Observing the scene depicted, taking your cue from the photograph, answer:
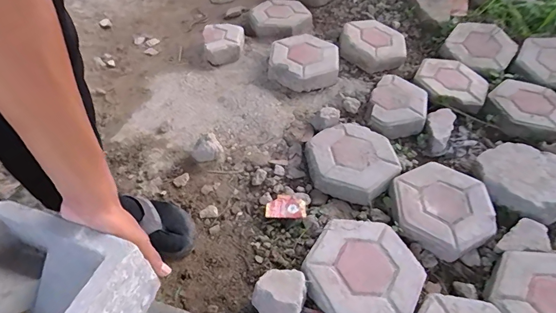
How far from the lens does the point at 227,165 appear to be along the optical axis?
869 millimetres

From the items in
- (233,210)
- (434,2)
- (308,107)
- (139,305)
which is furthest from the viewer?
(434,2)

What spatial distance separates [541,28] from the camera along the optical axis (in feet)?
4.34

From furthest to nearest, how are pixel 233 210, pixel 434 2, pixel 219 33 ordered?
1. pixel 434 2
2. pixel 219 33
3. pixel 233 210

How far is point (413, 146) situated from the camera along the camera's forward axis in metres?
0.97

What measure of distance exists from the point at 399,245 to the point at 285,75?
0.55m

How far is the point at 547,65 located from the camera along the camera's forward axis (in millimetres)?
1189

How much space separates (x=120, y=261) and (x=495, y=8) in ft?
4.94

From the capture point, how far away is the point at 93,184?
382 mm

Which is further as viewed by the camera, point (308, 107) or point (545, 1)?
point (545, 1)

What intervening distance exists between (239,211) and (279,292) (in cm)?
23.1

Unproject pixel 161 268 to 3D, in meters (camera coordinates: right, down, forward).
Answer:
(-0.141, 0.134, 0.440)

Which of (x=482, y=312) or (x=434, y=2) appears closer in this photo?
(x=482, y=312)

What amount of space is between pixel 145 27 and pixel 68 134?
1.09 metres

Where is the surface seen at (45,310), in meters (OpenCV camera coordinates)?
(-0.250, 0.165, 0.394)

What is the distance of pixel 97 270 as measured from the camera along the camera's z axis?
0.37 meters

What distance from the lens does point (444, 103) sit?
104.8 centimetres

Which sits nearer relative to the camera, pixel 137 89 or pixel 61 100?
pixel 61 100

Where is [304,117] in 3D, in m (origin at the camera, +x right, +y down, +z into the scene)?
(0.071, -0.102, 0.970)

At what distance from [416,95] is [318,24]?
0.51 meters

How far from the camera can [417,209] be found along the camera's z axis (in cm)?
77.5

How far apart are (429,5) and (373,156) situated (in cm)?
87.6

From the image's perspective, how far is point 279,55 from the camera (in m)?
1.08
